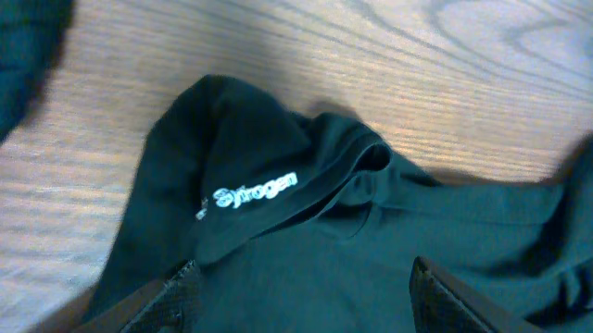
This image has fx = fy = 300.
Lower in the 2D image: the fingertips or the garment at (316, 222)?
the fingertips
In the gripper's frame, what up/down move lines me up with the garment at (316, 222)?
down by 49 millimeters
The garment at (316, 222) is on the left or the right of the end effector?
right
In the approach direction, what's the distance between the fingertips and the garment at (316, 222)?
roughly 93 millimeters
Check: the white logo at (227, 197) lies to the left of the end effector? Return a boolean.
true
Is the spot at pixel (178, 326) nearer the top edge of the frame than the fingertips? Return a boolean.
false
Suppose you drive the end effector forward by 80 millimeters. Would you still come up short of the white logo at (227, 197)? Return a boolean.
false
